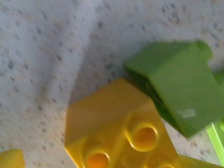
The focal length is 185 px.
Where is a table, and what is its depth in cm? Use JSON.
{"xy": [4, 72], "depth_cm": 8.9}
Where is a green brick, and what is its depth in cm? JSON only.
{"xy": [179, 87], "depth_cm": 6.3}
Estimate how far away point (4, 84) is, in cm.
9.0
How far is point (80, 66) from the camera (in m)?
0.090
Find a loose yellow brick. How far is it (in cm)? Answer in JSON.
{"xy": [120, 141], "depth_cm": 5.7}
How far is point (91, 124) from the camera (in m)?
0.063
